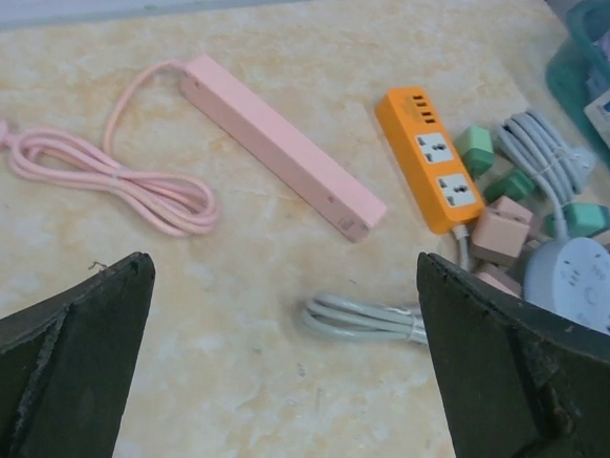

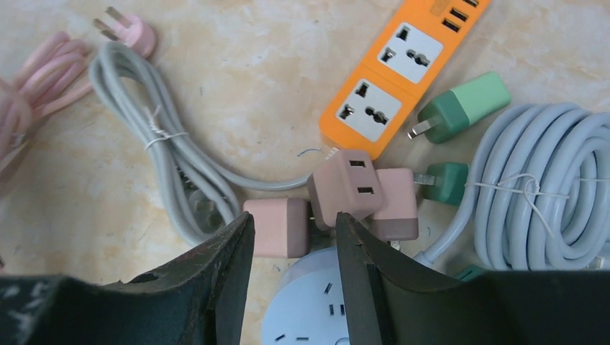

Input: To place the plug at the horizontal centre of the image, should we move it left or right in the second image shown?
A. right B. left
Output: B
